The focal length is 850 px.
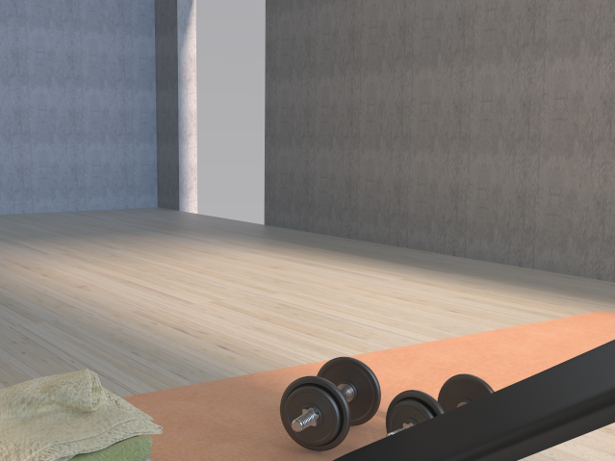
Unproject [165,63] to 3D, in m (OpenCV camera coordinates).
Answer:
(-1.34, -1.57, 8.04)

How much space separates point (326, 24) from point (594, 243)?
102 inches

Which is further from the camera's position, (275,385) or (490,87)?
(490,87)

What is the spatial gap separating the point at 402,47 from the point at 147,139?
3.50 m

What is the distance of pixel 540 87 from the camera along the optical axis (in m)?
4.63

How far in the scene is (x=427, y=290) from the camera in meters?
4.04

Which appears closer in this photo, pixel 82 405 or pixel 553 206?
pixel 82 405

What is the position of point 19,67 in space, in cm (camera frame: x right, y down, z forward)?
(-251, -142, 743)

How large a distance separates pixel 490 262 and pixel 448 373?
2444mm

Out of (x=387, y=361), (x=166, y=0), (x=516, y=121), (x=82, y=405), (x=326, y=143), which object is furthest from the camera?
(x=166, y=0)

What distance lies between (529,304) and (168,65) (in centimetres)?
516

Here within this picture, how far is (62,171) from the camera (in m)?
7.74

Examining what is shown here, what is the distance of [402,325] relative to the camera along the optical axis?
327 cm

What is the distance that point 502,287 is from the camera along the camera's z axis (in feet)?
13.6

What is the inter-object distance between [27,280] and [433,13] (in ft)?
9.34

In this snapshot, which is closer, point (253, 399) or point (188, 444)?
point (188, 444)

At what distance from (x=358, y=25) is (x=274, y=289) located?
97.3 inches

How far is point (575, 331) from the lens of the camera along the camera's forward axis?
3212mm

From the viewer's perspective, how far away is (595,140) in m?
4.38

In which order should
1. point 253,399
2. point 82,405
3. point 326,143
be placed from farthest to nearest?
point 326,143 > point 253,399 > point 82,405

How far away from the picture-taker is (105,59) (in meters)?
7.89

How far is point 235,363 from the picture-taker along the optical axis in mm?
2695

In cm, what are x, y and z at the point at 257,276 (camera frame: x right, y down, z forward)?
(-26, 24, 435)
